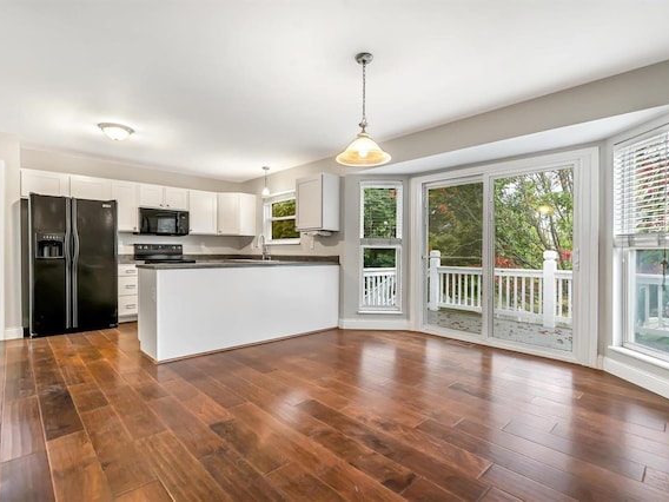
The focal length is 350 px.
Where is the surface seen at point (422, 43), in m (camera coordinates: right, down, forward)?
(0.56, -1.34, 2.29)

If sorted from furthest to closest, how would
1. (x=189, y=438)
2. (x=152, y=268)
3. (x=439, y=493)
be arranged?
(x=152, y=268), (x=189, y=438), (x=439, y=493)

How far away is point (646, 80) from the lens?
8.43 ft

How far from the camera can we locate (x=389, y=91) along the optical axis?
2.97 m

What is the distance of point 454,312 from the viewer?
4.65 metres

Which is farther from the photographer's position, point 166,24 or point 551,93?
point 551,93

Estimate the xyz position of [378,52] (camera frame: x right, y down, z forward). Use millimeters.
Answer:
(296, -1344, 2387)

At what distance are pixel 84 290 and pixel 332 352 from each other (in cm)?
337

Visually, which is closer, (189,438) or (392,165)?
(189,438)

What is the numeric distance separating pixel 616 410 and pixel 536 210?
2.10 m

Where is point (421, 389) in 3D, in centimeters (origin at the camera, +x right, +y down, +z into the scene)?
(66, 106, 271)

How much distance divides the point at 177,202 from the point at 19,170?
197 cm

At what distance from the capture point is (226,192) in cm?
649

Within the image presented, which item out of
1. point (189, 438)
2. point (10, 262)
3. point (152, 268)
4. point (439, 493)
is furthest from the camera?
point (10, 262)

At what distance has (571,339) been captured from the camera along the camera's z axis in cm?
354

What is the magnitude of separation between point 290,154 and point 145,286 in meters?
2.57

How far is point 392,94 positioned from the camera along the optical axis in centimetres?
304

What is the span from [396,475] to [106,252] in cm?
463

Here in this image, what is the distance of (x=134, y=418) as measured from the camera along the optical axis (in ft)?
7.09

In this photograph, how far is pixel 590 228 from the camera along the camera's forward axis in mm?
3352

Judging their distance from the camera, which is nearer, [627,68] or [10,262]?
[627,68]

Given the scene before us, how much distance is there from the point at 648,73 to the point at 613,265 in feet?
5.14

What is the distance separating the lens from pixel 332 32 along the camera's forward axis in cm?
217
